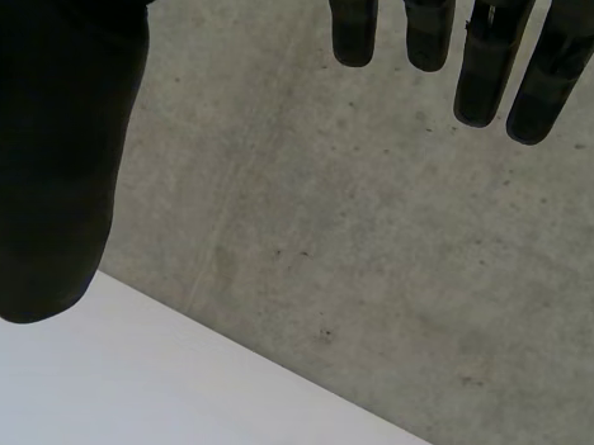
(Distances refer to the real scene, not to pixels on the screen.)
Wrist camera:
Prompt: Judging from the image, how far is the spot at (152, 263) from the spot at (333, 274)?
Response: 28.1 centimeters

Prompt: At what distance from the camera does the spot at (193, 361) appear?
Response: 65.1 centimeters

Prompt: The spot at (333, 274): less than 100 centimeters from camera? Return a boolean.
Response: true

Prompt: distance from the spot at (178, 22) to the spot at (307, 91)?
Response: 21.6 centimeters

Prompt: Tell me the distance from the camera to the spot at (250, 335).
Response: 74.4 centimeters

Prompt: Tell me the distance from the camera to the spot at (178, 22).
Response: 73.5 centimeters

